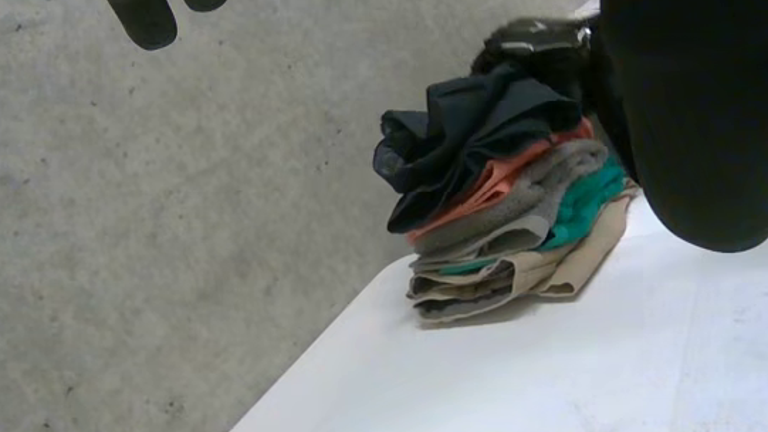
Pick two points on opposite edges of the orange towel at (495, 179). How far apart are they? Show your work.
Actual size ≈ 24.4 cm
Edges: (407, 239), (585, 119)
Apparent size = √((585 - 407)² + (239 - 119)²) = 215 px
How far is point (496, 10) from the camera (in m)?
1.567
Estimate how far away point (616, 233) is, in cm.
58.7
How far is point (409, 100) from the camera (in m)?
1.172
